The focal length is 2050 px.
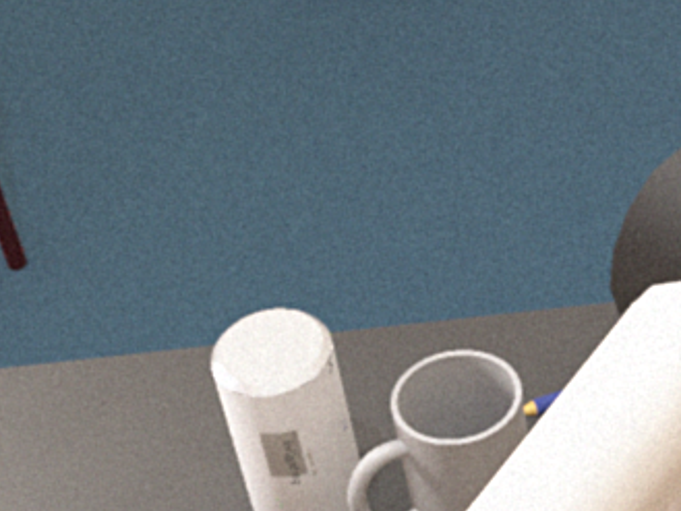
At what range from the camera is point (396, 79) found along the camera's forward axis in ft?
9.592

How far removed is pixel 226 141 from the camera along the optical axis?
288.3cm

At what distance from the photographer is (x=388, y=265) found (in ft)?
8.624

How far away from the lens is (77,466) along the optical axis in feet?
4.043

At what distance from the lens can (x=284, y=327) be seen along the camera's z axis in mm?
1112
